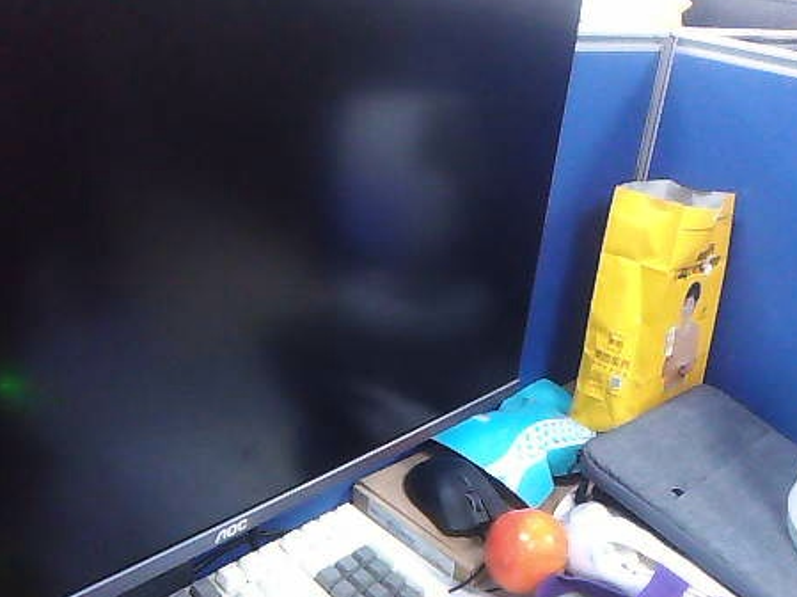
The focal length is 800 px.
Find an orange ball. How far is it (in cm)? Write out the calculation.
Pixel: (524, 549)
Opposite edges: (526, 509), (526, 592)
Size in the image = 592 - 509 = 83 px
Real size ≈ 7.3 cm
Depth = focal length × real size / size in the image = 800 × 7.3 / 83 = 70.4 cm
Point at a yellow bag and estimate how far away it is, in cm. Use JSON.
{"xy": [662, 263], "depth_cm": 84.3}
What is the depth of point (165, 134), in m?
0.370
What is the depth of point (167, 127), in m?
0.369
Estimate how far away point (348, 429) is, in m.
0.572
